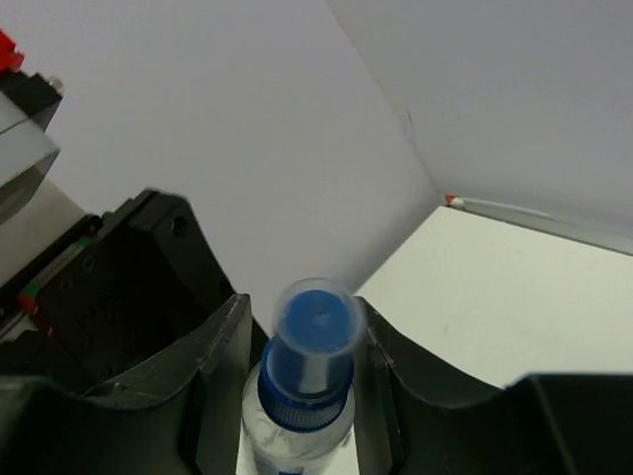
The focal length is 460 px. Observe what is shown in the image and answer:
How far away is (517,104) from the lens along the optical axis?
1.783ft

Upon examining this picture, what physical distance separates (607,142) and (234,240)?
48.2 cm

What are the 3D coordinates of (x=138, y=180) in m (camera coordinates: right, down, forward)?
(-0.237, -0.076, 0.596)

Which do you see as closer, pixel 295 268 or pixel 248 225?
pixel 248 225

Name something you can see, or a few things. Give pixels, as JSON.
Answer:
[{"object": "small clear spray bottle", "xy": [299, 420]}]

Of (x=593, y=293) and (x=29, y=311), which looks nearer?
(x=29, y=311)

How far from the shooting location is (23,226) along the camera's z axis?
0.146 meters

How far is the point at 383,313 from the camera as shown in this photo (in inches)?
27.21

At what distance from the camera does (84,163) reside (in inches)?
22.05

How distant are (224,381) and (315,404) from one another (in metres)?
0.029

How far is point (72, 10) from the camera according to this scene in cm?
51.5

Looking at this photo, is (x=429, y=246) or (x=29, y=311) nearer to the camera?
(x=29, y=311)

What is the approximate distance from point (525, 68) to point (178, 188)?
449 millimetres

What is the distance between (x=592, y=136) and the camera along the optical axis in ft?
1.632

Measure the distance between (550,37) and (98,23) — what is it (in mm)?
497

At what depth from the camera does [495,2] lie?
0.456 m

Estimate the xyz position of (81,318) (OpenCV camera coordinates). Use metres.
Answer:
(-0.077, 0.027, 0.145)

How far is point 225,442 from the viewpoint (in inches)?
3.88
